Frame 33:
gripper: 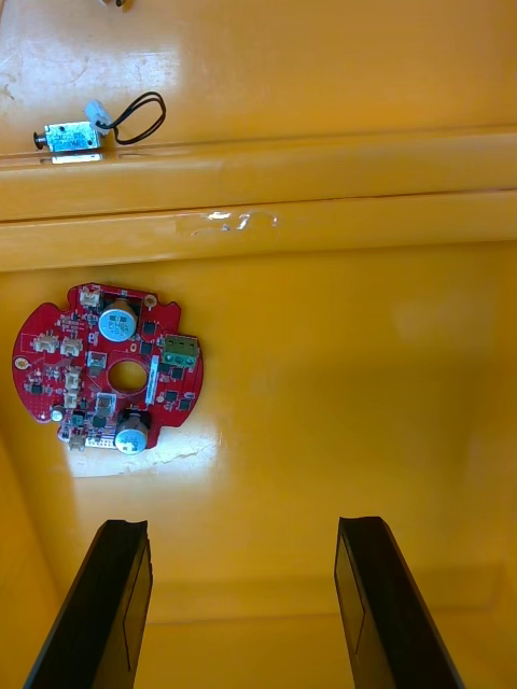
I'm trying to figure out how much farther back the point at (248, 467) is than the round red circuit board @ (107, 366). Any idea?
about 1.5 inches
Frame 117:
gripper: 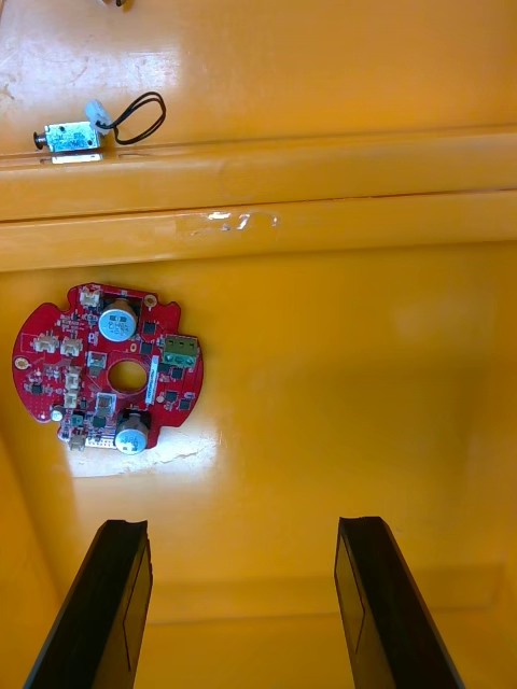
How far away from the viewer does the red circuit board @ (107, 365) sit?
about 8.1 inches
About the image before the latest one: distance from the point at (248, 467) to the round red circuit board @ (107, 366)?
about 3.9 inches
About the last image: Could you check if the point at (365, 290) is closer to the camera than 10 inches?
yes
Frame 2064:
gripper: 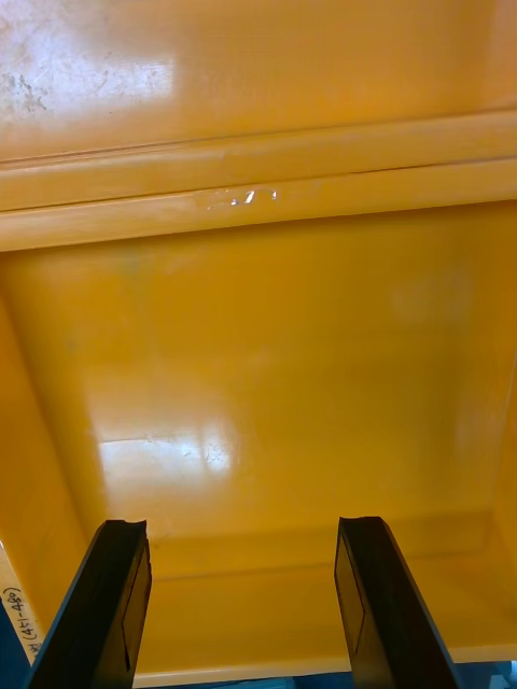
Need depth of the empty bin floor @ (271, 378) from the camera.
about 10.3 inches
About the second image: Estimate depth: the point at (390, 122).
about 6.9 inches
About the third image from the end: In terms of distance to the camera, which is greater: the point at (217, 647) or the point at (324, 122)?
the point at (217, 647)
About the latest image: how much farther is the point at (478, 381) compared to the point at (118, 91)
about 2.5 inches
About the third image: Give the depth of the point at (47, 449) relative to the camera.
about 10.7 inches
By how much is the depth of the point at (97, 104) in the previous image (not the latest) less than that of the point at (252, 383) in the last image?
3.6 inches
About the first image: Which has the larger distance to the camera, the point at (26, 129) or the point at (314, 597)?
the point at (314, 597)
